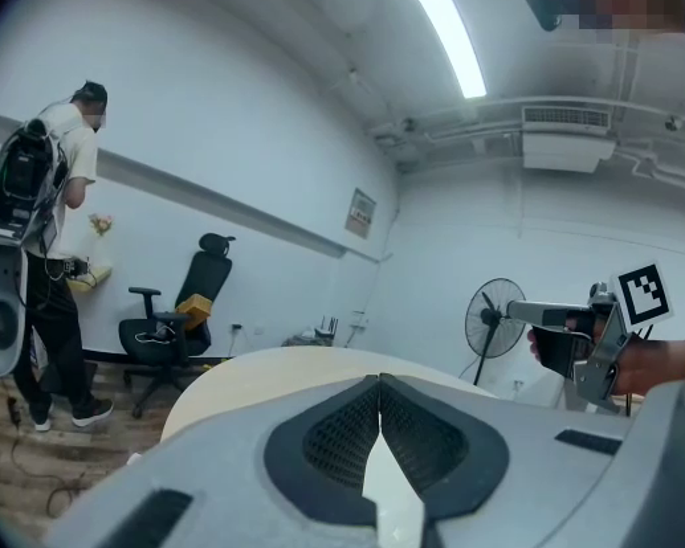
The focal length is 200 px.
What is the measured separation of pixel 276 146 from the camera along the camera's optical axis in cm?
162.2

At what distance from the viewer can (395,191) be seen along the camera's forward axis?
115.98 inches

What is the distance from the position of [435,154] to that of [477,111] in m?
0.937

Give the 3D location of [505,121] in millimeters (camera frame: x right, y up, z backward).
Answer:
(1689, 1694, -1410)

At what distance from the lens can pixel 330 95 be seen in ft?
6.048

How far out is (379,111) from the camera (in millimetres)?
1981

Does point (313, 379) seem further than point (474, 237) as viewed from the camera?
No

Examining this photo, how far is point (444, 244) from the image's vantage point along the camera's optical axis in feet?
7.710

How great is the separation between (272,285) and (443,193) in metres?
2.488

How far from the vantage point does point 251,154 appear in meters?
1.500

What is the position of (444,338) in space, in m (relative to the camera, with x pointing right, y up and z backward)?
(1.195, -0.772, -2.110)

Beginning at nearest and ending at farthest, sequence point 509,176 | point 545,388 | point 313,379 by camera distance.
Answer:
point 313,379, point 545,388, point 509,176

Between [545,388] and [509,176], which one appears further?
[509,176]

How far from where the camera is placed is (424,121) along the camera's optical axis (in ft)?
6.361

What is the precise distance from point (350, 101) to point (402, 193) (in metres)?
1.552

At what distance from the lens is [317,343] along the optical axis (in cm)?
209.0

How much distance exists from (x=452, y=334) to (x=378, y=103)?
2836mm

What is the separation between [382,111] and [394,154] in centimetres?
74.6

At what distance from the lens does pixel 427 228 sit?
2556 mm

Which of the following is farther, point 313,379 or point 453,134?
point 453,134

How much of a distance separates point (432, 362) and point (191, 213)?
111.81 inches

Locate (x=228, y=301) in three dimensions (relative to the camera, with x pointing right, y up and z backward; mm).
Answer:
(-1018, -237, -1691)

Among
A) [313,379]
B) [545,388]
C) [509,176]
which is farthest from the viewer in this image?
[509,176]
